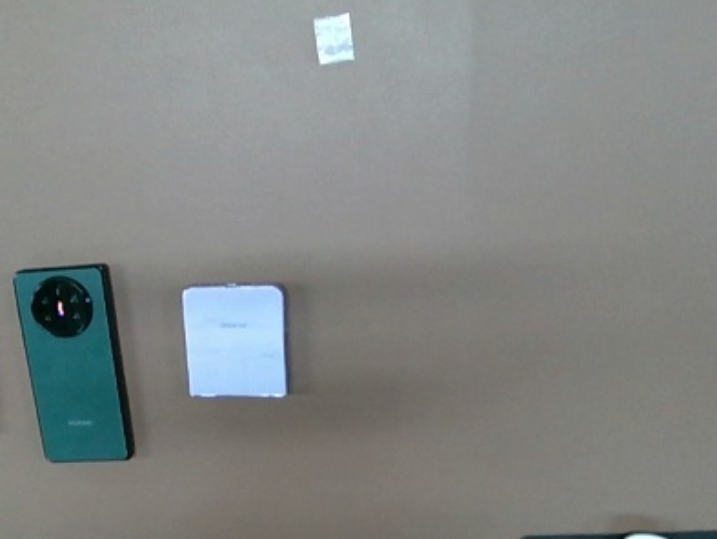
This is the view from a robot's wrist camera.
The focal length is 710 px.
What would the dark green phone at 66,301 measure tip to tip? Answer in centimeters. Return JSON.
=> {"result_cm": 15.5}
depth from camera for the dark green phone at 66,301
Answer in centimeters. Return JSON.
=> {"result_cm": 52.5}
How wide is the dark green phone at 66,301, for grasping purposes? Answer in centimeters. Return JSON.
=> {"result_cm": 7.1}
